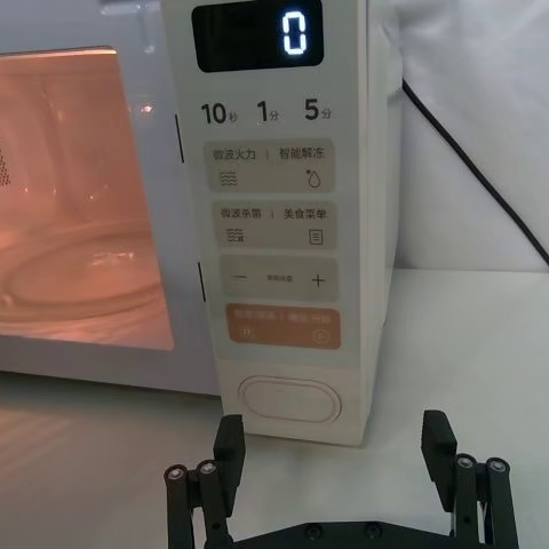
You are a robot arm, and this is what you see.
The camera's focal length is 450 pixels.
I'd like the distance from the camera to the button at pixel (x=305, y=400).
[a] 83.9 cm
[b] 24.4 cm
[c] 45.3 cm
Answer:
[b]
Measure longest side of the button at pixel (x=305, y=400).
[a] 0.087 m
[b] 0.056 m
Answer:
[b]
